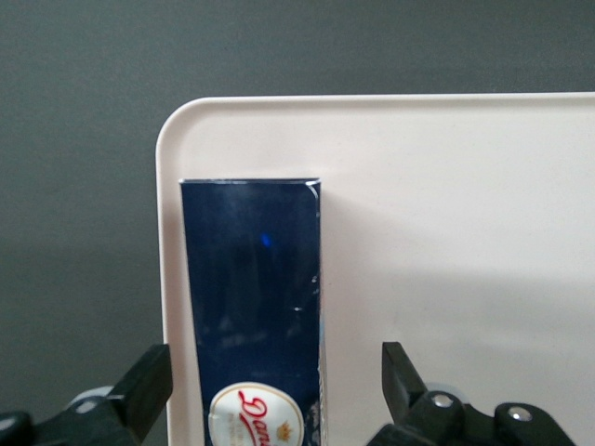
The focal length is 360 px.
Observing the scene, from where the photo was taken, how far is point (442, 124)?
0.207 m

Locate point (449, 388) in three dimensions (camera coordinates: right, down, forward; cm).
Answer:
(9.2, 9.9, 22.0)

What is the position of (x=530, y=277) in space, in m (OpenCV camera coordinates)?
(0.137, 0.029, 0.213)

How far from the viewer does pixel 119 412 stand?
110mm

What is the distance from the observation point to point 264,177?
8.20 inches

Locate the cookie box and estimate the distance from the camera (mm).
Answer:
(252,297), 166 mm

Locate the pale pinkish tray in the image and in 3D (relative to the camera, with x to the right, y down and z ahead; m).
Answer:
[446, 232], at (0.087, 0.003, 0.213)

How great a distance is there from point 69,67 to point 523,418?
0.882ft

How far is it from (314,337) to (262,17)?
0.582ft

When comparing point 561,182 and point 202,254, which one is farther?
point 561,182

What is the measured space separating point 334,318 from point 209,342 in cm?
7.7

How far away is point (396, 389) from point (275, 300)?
66 mm

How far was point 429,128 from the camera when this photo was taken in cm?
20.8

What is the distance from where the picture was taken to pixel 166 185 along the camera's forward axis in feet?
0.680

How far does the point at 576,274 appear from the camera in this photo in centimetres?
21.1

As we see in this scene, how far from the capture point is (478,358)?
0.218 meters

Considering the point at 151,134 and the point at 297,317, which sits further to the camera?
the point at 151,134

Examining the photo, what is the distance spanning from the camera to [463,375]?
219 millimetres
